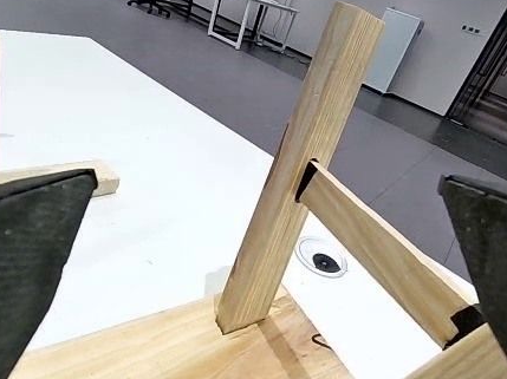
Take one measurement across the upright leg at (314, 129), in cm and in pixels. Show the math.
Actual size: about 21.2 cm
Edge pixels: (238, 329), (361, 8)
Size in the image = sqrt((361 - 238)^2 + (329 - 8)^2) = 344 px
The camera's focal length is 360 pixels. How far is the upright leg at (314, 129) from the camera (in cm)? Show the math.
Depth = focal length * actual size / size in the image = 360 * 21.2 / 344 = 22.2 cm
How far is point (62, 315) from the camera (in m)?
0.229
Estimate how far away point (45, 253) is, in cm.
7.4
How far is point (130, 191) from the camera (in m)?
0.365
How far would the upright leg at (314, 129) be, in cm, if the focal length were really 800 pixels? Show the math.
Depth = focal length * actual size / size in the image = 800 * 21.2 / 344 = 49.3 cm
